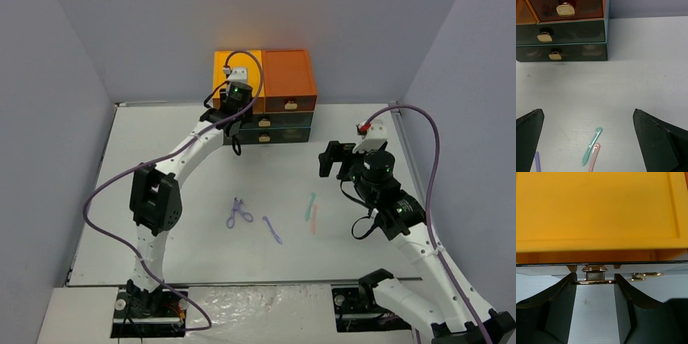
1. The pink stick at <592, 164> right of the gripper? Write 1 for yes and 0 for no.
1
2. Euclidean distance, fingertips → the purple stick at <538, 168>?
32.2 cm
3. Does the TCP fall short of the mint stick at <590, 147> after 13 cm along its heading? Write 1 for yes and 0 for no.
0
